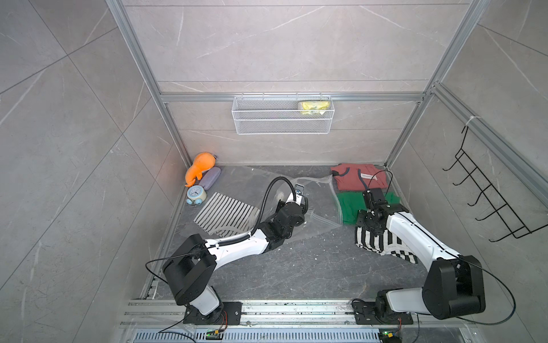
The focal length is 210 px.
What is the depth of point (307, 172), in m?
1.198
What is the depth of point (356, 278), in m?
0.829
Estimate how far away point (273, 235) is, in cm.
61.4
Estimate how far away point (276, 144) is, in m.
1.157
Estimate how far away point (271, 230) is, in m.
0.627
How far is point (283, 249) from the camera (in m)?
0.904
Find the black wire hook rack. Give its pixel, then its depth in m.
(498, 205), 0.659 m
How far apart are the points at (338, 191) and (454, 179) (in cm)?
47.3
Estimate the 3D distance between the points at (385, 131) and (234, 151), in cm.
83.6
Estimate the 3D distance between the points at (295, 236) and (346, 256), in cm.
25.7
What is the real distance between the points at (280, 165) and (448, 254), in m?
0.900
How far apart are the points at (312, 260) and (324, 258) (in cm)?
4.8
